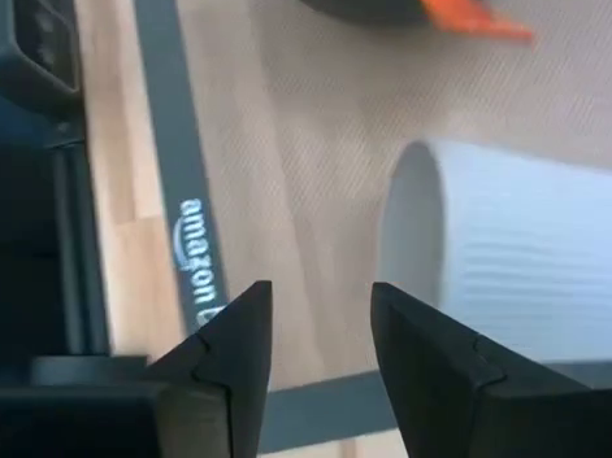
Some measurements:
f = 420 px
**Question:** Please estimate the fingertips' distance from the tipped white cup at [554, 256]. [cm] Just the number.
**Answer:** 7.5

